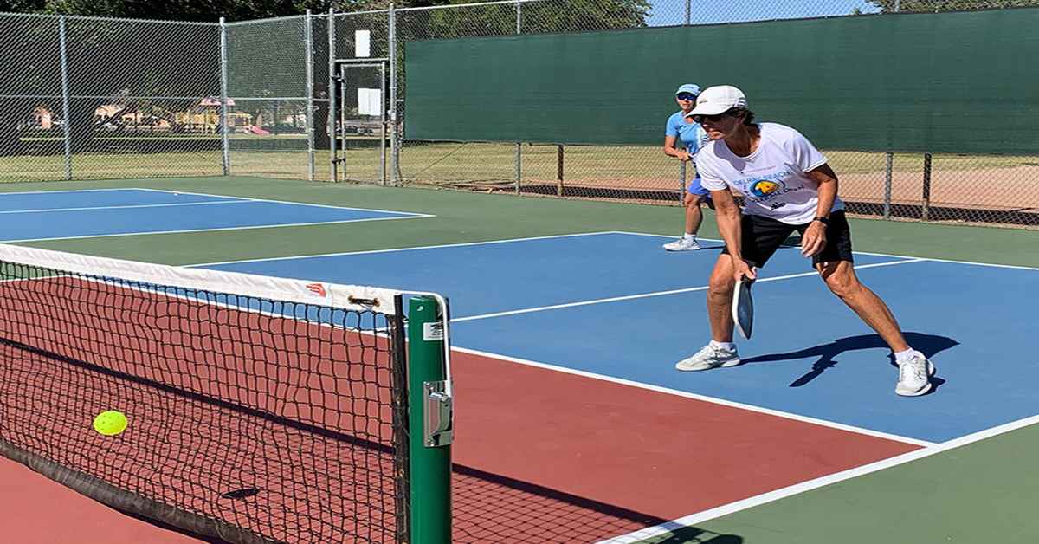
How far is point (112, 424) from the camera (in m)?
5.293
